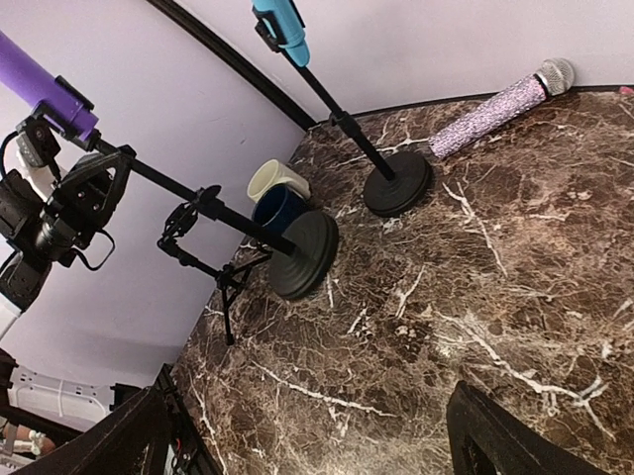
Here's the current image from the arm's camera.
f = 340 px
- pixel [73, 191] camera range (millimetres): 279
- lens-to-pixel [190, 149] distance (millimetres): 726
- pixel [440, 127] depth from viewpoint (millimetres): 492
